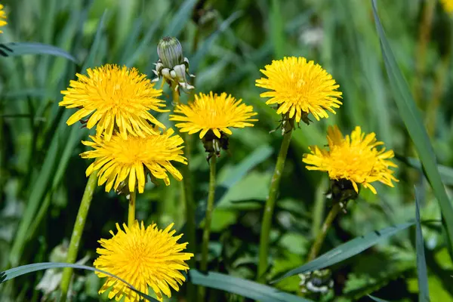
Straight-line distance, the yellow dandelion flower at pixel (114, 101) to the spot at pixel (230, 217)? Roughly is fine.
6 inches

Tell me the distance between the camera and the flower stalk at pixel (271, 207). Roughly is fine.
14 inches

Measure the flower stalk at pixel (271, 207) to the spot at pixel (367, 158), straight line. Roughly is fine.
2 inches

